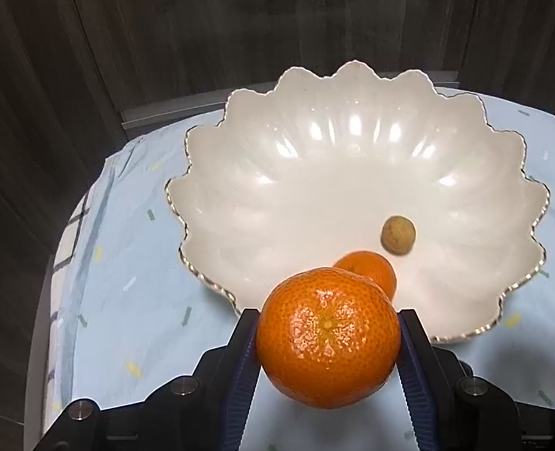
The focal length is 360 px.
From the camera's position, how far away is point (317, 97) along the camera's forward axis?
1.097 feet

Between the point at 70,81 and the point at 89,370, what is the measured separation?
45.8 cm

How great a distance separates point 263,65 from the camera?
509 mm

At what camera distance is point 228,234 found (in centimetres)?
27.9

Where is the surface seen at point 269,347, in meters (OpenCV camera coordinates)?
(-0.003, 0.035, 0.099)

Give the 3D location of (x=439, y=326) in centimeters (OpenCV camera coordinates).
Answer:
(10.2, 6.5, 20.9)

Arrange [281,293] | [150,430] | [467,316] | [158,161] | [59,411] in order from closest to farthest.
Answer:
1. [150,430]
2. [281,293]
3. [467,316]
4. [59,411]
5. [158,161]

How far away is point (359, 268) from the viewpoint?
0.22 metres

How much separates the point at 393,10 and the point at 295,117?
0.903 feet

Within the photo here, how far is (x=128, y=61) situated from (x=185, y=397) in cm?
53.4

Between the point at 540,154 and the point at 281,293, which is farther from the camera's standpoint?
the point at 540,154

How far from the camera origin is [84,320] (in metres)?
0.26

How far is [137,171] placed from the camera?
36.2 cm

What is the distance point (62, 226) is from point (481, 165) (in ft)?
2.75

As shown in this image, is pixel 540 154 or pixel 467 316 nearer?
pixel 467 316

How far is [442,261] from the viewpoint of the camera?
259 millimetres

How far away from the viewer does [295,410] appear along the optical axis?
21.3cm

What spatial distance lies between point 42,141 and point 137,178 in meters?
0.37

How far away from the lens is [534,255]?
0.615 feet

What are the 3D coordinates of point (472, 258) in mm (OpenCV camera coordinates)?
(149, 25, 248)

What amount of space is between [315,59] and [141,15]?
0.880ft

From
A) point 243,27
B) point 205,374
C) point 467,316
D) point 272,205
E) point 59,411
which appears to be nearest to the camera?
point 205,374

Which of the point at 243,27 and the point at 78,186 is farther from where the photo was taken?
the point at 78,186
